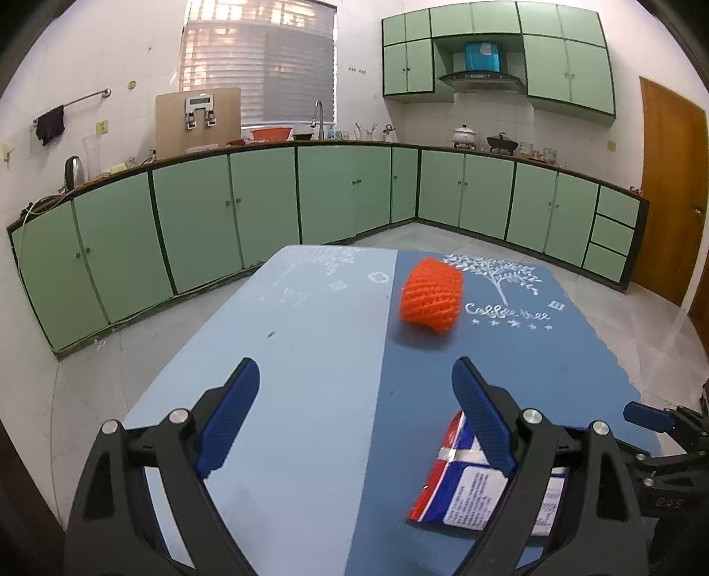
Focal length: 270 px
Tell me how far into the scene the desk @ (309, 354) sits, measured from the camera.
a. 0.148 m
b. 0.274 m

b

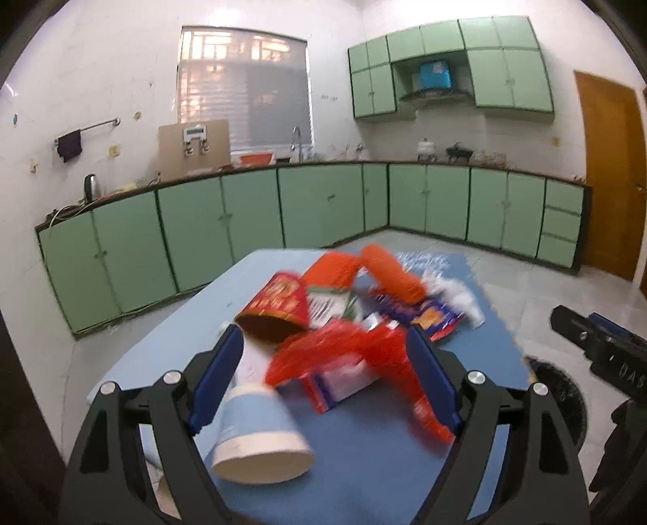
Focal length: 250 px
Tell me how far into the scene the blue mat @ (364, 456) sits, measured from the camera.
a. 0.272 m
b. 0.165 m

b

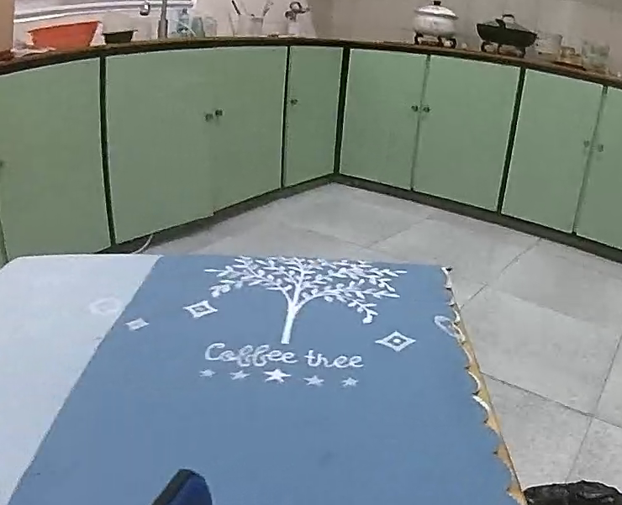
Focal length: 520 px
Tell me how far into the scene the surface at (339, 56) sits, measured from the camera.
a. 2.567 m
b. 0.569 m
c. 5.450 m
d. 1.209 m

a

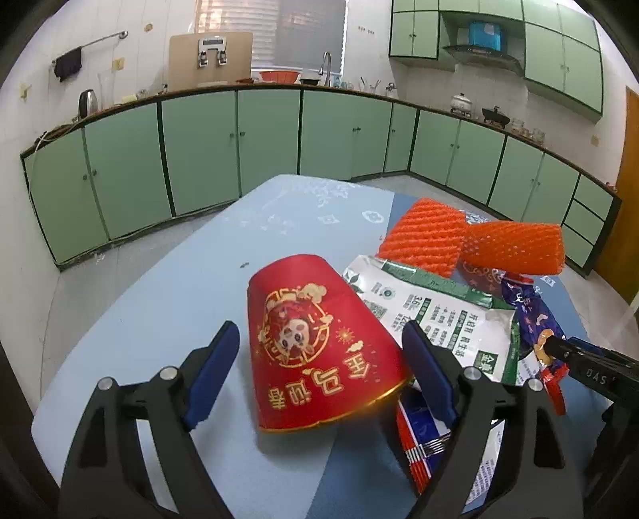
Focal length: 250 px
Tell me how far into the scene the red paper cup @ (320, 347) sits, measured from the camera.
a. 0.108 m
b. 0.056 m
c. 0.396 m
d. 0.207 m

a

